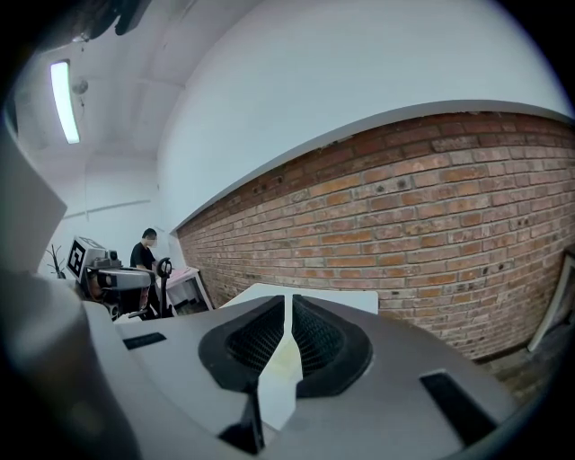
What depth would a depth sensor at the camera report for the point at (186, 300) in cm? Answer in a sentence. The camera's distance to the point at (186, 300) comes out to 216.2 cm.
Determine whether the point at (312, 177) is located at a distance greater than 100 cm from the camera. No
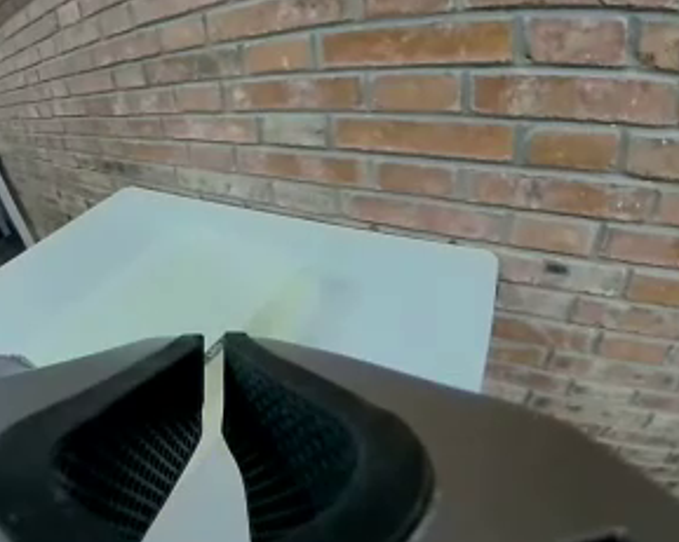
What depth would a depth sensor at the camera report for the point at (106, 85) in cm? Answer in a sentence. The camera's distance to the point at (106, 85) comes out to 60.1 cm.
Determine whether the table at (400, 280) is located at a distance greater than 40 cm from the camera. Yes
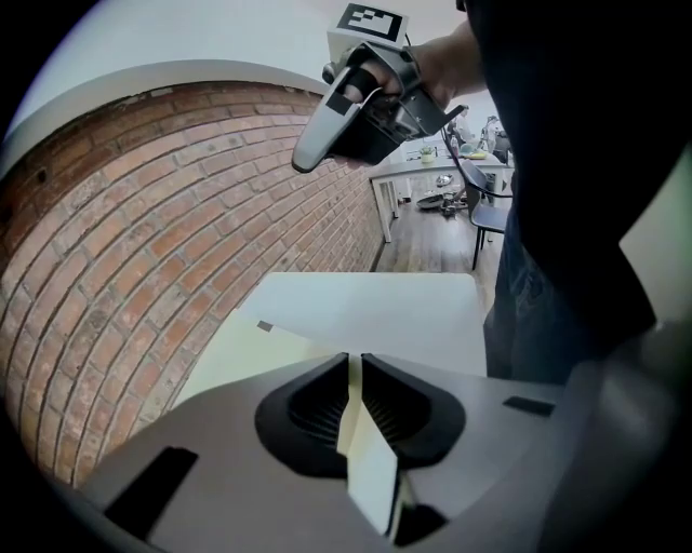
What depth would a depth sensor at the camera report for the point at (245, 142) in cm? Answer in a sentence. The camera's distance to the point at (245, 142) comes out to 42.1 cm.
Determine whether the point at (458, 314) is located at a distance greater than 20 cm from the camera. Yes
